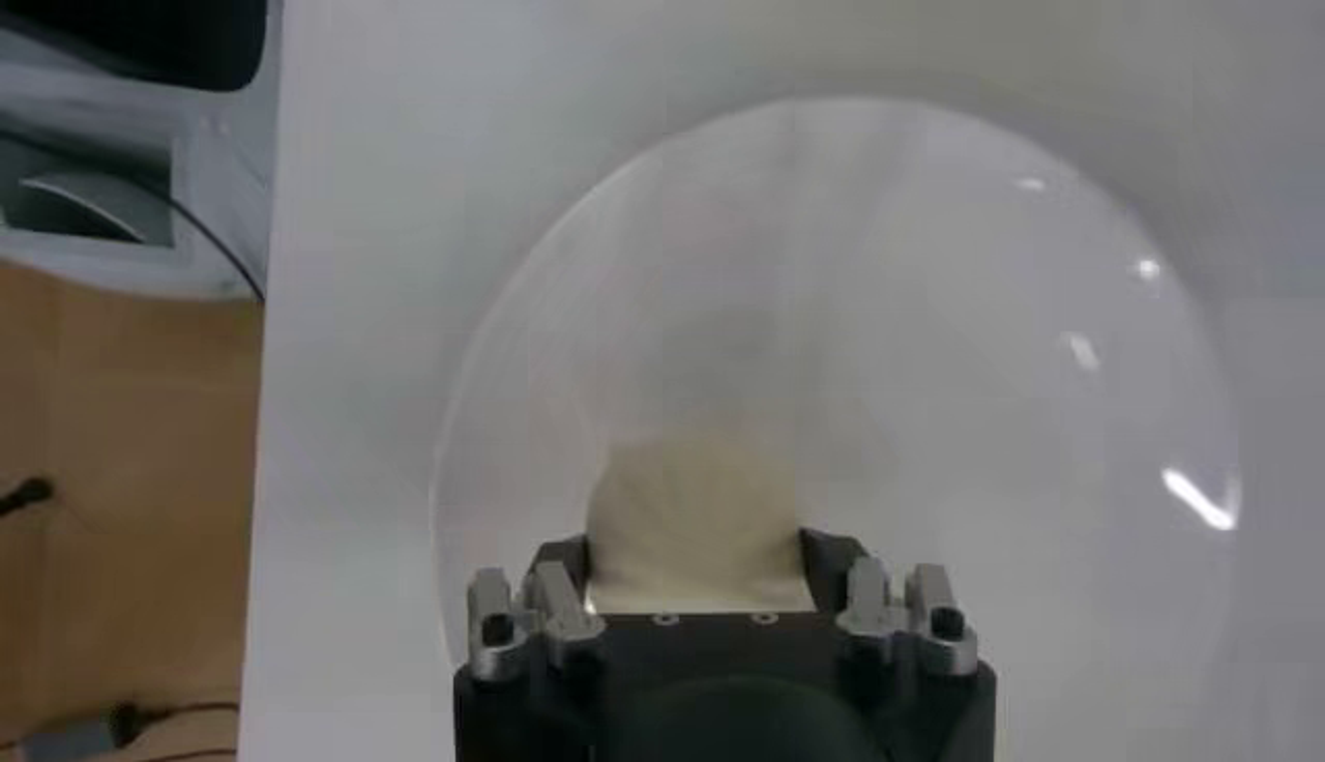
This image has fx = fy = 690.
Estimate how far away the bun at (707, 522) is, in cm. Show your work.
True size ≈ 7.1 cm
Edge pixels: (586, 522), (798, 522)
Size in the image = 798 - 586 = 212 px
Depth = focal length · true size / size in the image = 690 · 7.1 / 212 = 23.1 cm
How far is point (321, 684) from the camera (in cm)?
26.0
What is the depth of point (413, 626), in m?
0.263
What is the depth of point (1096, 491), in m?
0.282
